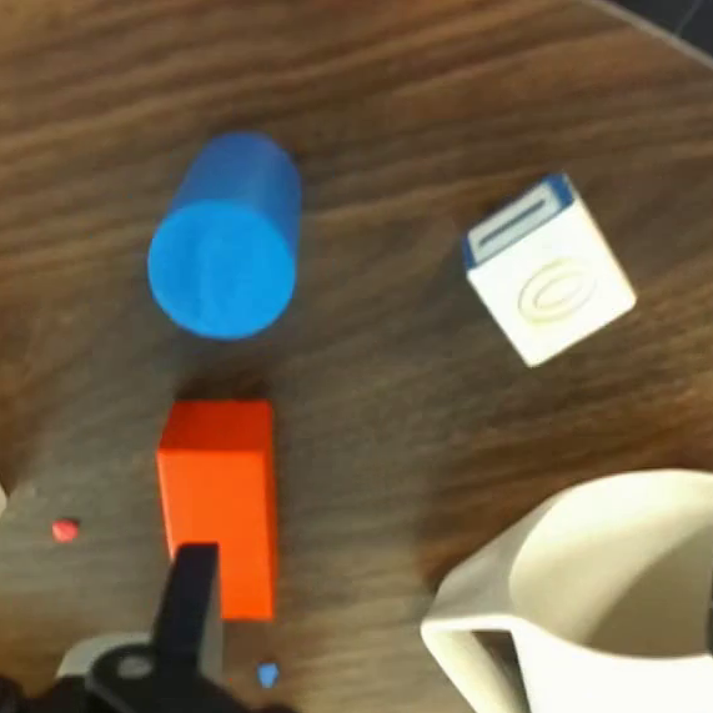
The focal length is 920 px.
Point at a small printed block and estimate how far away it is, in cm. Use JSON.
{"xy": [545, 271], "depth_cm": 21.2}
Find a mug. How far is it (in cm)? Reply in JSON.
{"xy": [627, 537], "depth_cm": 26.4}
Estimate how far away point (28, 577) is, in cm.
30.4
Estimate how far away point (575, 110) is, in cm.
22.0
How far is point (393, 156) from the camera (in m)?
0.23
